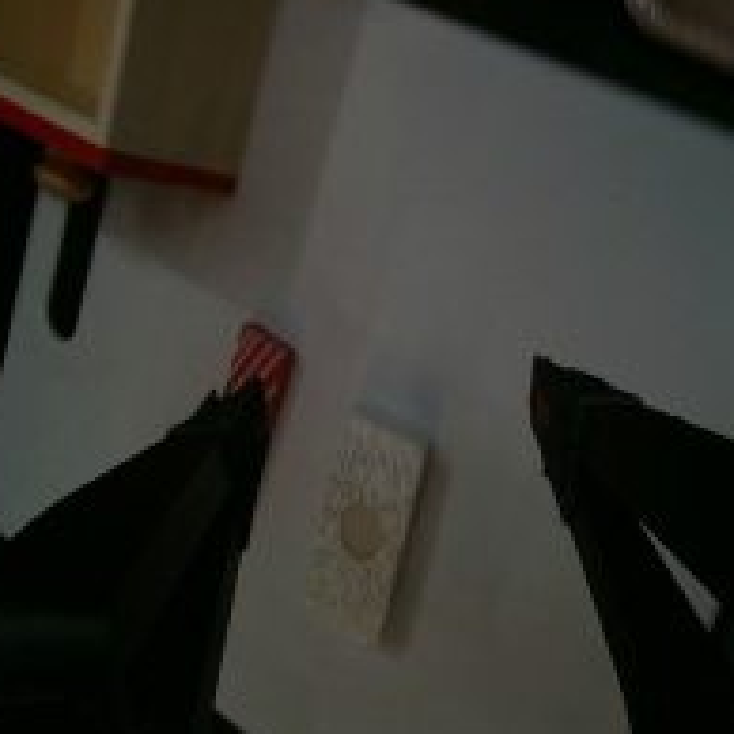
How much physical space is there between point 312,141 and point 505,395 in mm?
123

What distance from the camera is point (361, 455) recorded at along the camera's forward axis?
246mm

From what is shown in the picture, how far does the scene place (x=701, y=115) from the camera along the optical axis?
0.730 feet

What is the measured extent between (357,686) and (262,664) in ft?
0.161

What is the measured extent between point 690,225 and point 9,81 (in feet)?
0.844

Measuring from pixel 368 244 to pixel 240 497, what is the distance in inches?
6.10

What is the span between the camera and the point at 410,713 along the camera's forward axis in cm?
27.2

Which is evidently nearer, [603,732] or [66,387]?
[603,732]

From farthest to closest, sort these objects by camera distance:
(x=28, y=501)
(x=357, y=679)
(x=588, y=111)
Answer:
(x=28, y=501) > (x=357, y=679) > (x=588, y=111)

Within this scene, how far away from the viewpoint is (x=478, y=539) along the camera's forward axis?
0.845ft

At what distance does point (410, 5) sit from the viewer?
0.255m

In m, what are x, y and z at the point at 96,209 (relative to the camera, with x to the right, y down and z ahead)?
(-0.144, -0.062, 0.312)

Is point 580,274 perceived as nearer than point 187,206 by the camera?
Yes

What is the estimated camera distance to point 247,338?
10.85 inches

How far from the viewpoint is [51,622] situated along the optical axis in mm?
72

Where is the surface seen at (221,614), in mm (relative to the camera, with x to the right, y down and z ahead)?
(-28, 35, 114)

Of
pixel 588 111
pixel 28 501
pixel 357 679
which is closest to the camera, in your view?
pixel 588 111

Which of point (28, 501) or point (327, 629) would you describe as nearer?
point (327, 629)

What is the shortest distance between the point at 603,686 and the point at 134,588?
222 mm

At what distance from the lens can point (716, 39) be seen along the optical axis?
216 millimetres

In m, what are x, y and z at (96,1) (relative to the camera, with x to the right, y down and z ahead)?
(-0.139, -0.140, 0.296)

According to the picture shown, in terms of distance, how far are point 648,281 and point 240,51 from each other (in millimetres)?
187

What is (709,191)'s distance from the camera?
22.3 cm
